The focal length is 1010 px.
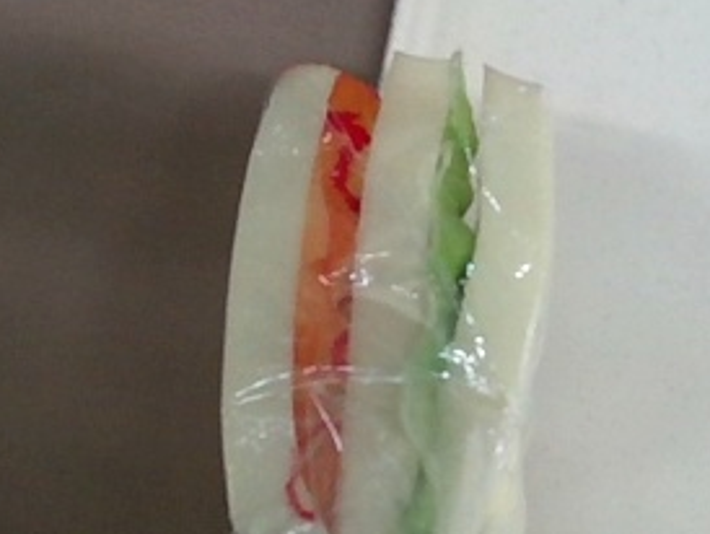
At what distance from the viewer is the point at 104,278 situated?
0.807 ft

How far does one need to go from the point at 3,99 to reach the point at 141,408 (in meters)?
0.077

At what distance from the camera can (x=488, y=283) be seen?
136 mm

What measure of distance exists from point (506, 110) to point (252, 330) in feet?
0.160

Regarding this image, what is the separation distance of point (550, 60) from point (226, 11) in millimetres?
73

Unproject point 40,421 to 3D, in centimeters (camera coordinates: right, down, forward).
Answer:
(-7.4, 3.7, 25.5)

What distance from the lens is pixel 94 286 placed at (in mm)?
247

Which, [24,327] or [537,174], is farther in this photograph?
[24,327]

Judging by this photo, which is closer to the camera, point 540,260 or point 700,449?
point 540,260

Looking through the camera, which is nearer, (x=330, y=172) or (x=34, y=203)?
(x=330, y=172)

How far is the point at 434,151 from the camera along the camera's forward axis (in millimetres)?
142

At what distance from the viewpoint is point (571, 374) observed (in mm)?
240

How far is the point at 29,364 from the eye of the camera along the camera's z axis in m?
0.252

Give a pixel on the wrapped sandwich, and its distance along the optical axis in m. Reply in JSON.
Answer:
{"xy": [384, 338], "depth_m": 0.132}

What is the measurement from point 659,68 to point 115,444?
158 millimetres

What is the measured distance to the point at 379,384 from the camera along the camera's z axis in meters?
0.130

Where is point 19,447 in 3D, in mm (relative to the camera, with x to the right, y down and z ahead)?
(-80, 44, 257)

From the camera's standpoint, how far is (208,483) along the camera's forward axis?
0.255 meters
